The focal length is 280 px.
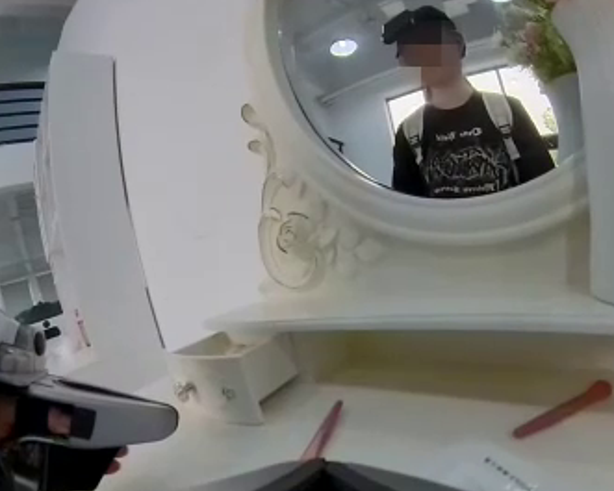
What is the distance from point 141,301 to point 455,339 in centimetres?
100.8

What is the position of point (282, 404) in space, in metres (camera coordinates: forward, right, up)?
(0.272, -0.030, -0.171)

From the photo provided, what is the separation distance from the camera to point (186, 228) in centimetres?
68.0

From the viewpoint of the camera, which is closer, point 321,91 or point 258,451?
point 258,451

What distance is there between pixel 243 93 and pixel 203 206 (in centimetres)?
24.8

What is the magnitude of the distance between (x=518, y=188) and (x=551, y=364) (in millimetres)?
183

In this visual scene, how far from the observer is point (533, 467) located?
104mm

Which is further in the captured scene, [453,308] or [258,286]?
[258,286]

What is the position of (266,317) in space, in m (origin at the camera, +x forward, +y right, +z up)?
(0.332, -0.051, -0.086)

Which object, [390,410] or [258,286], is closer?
[390,410]

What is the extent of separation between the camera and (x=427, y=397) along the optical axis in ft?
0.729

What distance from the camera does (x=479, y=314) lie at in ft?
0.619

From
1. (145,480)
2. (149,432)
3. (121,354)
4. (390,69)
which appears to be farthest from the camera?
(121,354)

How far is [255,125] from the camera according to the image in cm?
44.6

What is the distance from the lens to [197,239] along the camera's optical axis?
65.2cm

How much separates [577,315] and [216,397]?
325 millimetres

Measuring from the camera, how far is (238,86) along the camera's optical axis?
48.8 cm

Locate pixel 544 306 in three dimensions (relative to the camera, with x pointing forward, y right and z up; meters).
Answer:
(0.170, 0.183, -0.036)

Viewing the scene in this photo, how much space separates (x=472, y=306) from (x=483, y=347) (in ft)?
0.274

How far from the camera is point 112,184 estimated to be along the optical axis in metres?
0.936

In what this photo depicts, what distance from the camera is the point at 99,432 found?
124 mm

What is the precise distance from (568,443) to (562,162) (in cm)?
24.9

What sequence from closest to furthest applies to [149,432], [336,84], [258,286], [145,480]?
[149,432]
[145,480]
[336,84]
[258,286]
